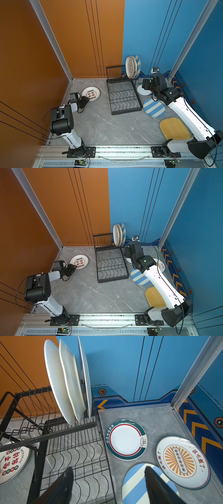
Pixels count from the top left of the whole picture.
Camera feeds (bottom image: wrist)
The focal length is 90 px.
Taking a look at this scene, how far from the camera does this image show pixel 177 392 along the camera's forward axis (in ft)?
1.848

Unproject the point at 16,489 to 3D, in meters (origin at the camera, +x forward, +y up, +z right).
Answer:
(0.386, -0.267, -0.395)

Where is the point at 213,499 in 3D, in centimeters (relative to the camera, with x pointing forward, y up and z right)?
(34.8, -25.8, 35.6)

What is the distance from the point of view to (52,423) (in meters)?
0.502

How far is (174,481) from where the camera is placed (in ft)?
1.187

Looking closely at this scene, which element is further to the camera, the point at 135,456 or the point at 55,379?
the point at 135,456

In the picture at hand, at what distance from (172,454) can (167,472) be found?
0.260 ft

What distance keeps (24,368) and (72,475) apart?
20.82 inches

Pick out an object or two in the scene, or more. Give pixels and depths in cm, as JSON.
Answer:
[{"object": "green-rimmed plate", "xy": [126, 440], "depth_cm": 47.3}, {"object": "orange sunburst plate", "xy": [181, 462], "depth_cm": 40.8}]

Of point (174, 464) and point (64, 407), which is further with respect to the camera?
point (174, 464)

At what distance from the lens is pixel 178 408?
606mm

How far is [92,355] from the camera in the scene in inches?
14.92

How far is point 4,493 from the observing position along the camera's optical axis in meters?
0.379

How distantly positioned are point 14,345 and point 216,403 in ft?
2.678

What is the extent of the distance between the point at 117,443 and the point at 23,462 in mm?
453

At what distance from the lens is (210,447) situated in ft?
1.429

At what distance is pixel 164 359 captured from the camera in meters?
0.415

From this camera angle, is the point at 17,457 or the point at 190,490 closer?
the point at 190,490
